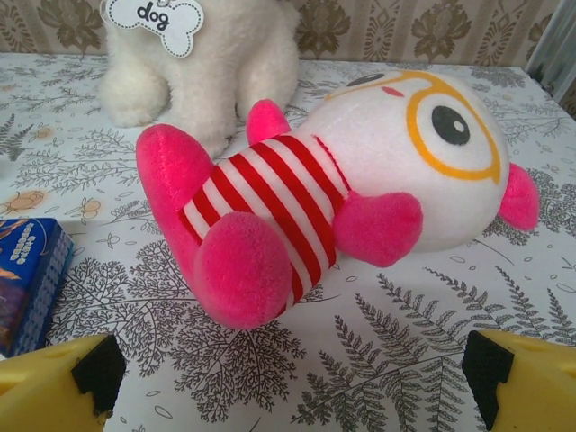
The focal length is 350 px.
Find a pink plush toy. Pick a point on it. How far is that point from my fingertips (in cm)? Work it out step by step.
Where the fingertips would meet: at (295, 349), depth ≈ 9.3 cm
Pink plush toy: at (397, 168), depth ≈ 15.5 cm
Ahead = object depth − fingertip depth = 15.5 − 9.3 = 6.2 cm
Right of the fingertips ≈ 4.6 cm
Down from the fingertips ≈ -5.6 cm
Total distance = √(ahead² + right² + down²) = √(6.2² + 4.6² + (-5.6)²) = 9.5 cm
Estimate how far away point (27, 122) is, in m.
0.29
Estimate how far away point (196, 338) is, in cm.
17.2
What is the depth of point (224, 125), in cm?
25.4
